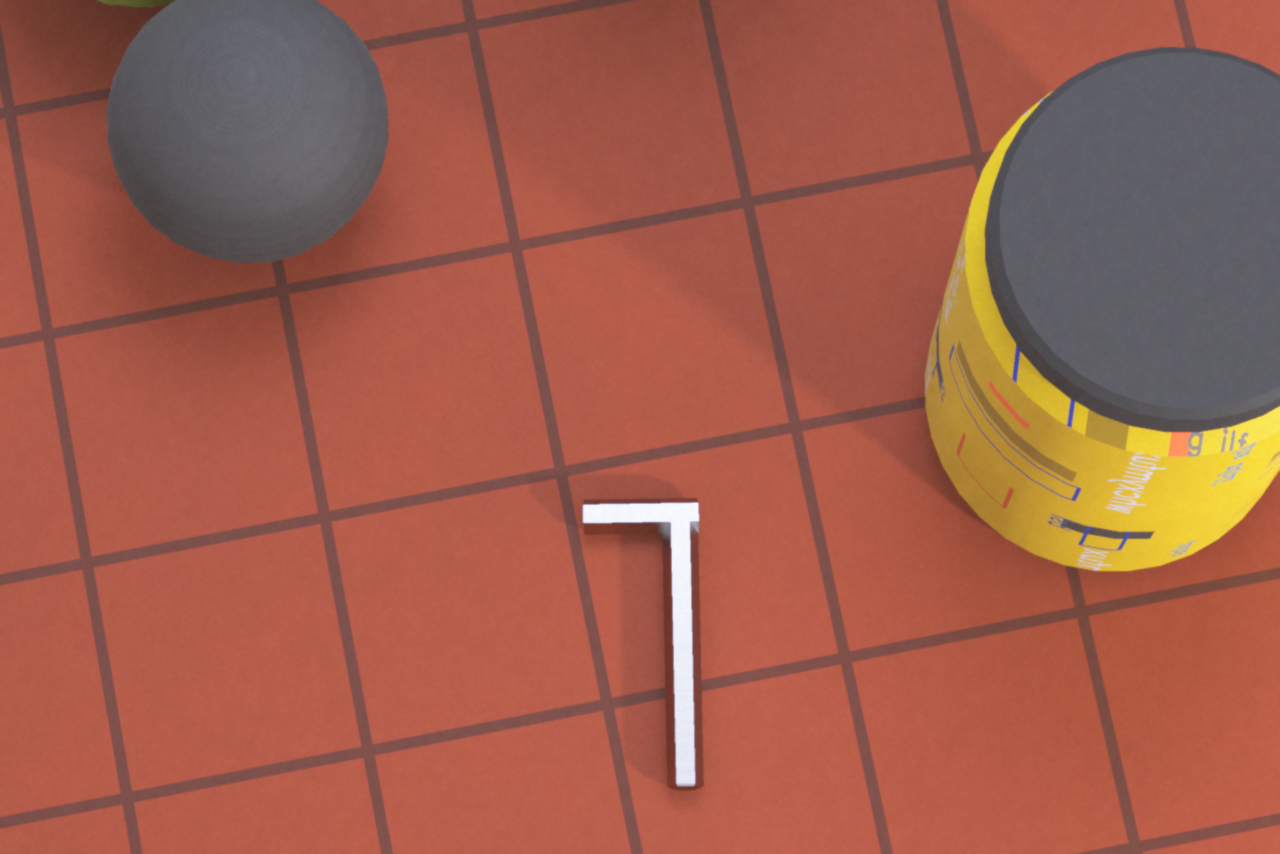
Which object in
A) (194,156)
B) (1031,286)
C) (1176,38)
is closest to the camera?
(1031,286)

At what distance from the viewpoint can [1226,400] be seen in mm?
857

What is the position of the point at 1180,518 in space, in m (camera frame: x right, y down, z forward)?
(0.122, 0.021, 0.937)

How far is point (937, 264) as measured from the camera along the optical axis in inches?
39.86

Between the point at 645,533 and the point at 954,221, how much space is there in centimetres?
10.9

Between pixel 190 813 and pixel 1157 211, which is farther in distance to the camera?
pixel 190 813

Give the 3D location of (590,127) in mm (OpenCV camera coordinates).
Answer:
(-12, -74, 1020)

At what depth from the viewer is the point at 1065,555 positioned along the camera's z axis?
979 mm

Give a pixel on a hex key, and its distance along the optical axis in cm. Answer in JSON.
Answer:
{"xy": [676, 617], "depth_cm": 98.3}

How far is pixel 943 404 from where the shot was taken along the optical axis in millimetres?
962

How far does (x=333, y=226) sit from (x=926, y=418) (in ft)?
0.49

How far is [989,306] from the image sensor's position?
879 mm

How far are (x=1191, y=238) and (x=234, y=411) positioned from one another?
25.6 centimetres

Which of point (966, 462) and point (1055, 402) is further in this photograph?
point (966, 462)

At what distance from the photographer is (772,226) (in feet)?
3.33

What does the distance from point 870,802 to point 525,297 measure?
149 millimetres

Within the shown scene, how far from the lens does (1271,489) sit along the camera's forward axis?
999mm

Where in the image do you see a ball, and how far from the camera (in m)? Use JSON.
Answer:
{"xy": [247, 126], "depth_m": 0.952}

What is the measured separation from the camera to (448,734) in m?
0.98
